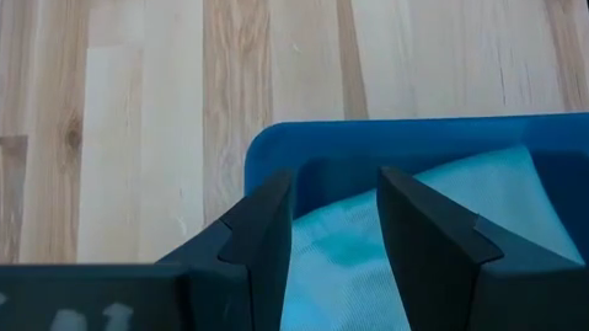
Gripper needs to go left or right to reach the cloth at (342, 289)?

right

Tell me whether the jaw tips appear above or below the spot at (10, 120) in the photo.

below

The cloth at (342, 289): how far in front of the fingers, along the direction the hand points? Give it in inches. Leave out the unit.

2.1

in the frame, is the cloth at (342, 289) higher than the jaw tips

no

